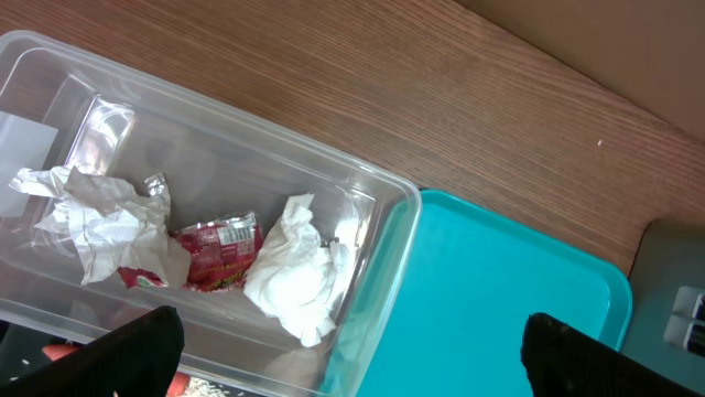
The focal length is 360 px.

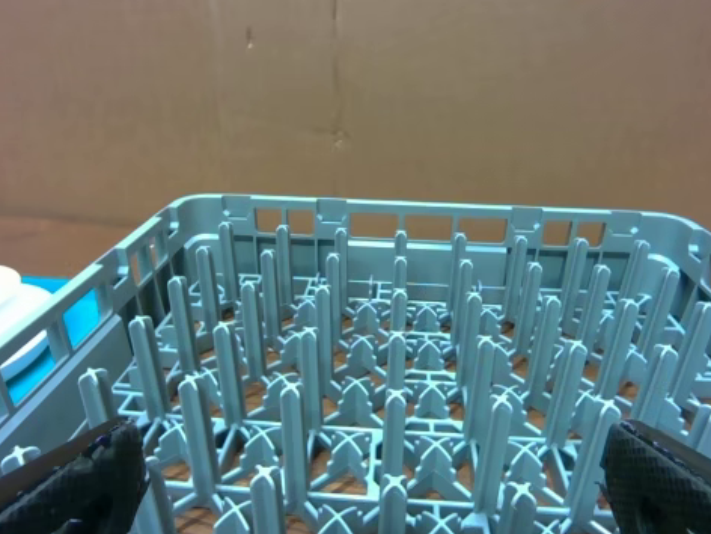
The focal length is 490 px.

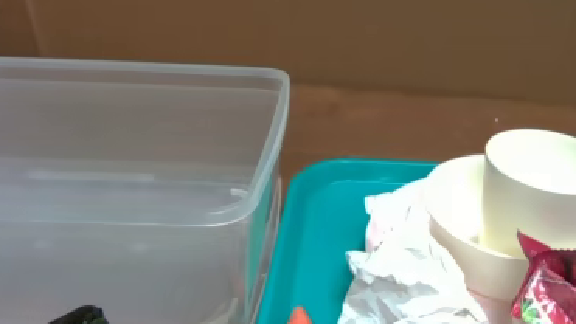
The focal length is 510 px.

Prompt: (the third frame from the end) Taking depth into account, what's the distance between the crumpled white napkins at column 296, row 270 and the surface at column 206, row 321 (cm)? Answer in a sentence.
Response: The distance separating the crumpled white napkins at column 296, row 270 and the surface at column 206, row 321 is roughly 10.9 cm.

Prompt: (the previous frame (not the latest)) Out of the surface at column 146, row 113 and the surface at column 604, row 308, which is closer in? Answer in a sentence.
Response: Between the surface at column 604, row 308 and the surface at column 146, row 113, the nearer to the camera turns out to be the surface at column 604, row 308.

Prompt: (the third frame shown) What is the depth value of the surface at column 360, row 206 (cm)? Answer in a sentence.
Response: The surface at column 360, row 206 is at a depth of 40.2 cm.

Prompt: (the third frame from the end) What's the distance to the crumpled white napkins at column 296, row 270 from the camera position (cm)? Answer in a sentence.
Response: The z-distance from the camera to the crumpled white napkins at column 296, row 270 is 31.3 cm.

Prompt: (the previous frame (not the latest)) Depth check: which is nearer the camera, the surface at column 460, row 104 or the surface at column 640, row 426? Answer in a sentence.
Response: Of the two, the surface at column 460, row 104 and the surface at column 640, row 426, the one nearest the camera is the surface at column 640, row 426.

